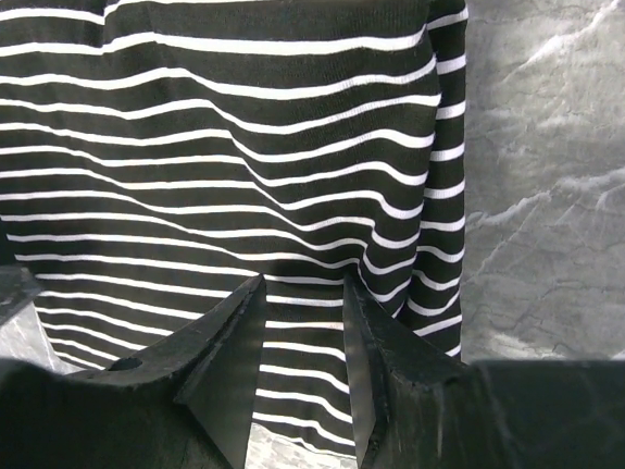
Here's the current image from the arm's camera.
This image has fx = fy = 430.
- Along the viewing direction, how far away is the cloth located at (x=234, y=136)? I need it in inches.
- ~4.9 in.
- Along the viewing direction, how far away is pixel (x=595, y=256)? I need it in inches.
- ~4.3 in.
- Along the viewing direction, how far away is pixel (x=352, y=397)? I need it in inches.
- ~4.8 in.
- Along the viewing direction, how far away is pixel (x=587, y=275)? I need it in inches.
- ~4.5 in.
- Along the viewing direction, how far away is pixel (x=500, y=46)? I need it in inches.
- ~3.8 in.
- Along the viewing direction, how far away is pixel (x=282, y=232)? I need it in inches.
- ~5.6 in.
